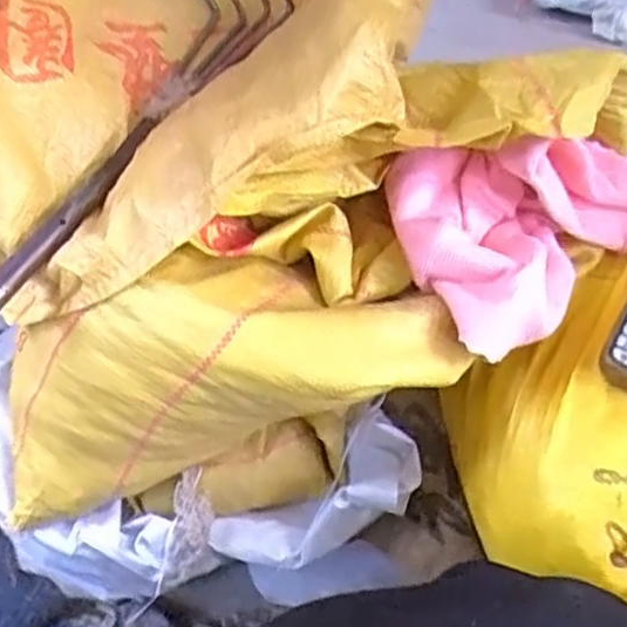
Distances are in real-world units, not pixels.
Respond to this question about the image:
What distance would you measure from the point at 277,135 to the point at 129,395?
0.178 m

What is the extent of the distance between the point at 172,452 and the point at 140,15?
0.304m

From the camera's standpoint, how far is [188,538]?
509 mm

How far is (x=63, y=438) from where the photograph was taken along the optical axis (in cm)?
49.1

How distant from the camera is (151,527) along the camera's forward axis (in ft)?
1.691

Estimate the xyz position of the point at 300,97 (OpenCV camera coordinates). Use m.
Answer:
(-0.007, -0.114, 0.399)

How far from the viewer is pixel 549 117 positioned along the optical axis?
0.439 m

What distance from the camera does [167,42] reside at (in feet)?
1.747

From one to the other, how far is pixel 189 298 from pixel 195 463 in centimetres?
14.0

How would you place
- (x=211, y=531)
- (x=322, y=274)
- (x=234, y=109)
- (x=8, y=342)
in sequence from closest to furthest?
(x=234, y=109) < (x=322, y=274) < (x=211, y=531) < (x=8, y=342)

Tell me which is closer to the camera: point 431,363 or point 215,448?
point 431,363

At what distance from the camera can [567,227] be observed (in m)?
0.494

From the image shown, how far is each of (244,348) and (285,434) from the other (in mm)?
145

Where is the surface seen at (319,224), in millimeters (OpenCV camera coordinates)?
(4, -55, 466)

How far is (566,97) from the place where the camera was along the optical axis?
503 millimetres

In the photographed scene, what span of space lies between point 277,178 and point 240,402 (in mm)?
129

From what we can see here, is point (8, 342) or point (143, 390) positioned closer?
point (143, 390)

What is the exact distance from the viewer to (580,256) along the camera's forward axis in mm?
510

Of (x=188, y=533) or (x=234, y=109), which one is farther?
(x=188, y=533)

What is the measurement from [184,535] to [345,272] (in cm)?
20.5

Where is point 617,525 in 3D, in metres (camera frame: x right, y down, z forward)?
(0.161, 0.112, 0.413)

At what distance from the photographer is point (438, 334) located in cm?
44.8

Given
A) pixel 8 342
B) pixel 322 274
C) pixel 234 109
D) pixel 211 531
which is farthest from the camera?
pixel 8 342
